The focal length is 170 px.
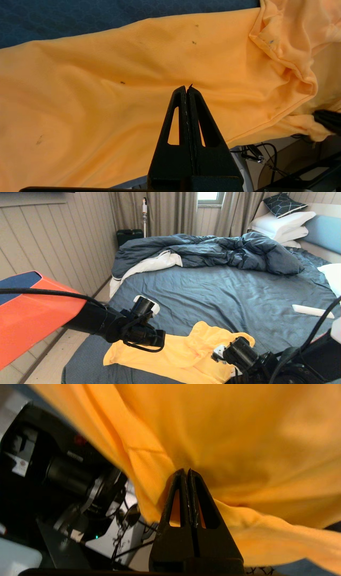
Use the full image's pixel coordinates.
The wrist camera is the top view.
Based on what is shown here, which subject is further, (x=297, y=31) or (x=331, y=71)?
(x=331, y=71)

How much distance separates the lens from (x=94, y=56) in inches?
4.85

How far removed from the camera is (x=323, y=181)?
1.157 ft

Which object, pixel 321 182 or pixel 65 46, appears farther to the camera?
pixel 321 182

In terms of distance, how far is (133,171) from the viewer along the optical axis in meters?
0.16

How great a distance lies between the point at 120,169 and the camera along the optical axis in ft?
0.50

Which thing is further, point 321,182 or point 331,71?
point 321,182

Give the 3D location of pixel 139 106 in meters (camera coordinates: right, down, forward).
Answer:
(-0.025, 0.007, 0.139)

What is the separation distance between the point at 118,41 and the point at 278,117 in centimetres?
18.7

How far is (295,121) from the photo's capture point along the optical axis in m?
0.23

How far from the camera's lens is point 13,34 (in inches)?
4.79

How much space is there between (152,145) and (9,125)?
0.10 m

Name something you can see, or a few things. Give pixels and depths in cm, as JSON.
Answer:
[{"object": "garment", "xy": [106, 106], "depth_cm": 12.9}]

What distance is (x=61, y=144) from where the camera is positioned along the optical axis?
127 mm

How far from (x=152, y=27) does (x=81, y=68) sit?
0.06 metres

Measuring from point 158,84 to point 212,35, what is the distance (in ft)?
0.23

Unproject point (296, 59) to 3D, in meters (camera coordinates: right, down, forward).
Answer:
(0.130, -0.040, 0.177)

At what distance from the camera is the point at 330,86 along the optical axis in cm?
25.3
